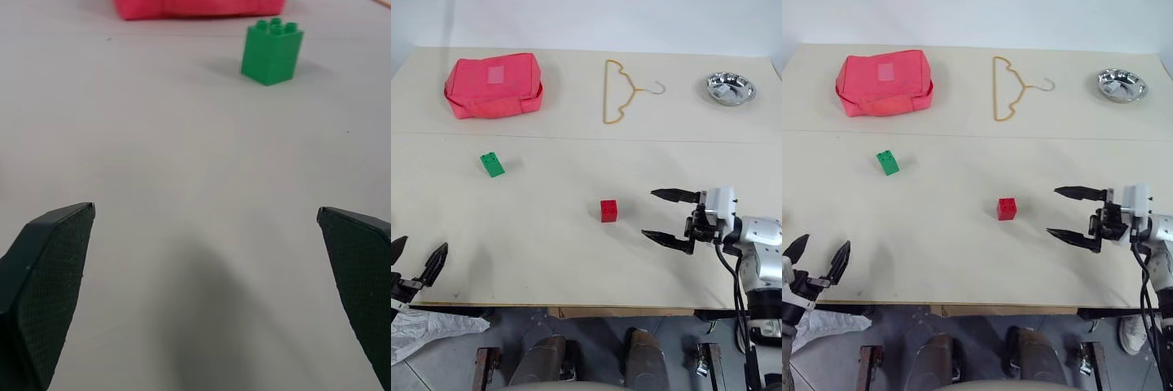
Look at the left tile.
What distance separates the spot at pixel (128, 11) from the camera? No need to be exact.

38 centimeters

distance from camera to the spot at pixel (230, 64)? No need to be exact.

27 centimeters

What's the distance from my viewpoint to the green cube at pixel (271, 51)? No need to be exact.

24 centimeters

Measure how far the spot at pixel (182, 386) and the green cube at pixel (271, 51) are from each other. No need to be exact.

22 centimeters

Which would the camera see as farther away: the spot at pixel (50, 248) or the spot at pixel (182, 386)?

the spot at pixel (182, 386)

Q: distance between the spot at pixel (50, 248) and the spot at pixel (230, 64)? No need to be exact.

24 centimeters

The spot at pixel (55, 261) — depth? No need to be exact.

7 centimeters

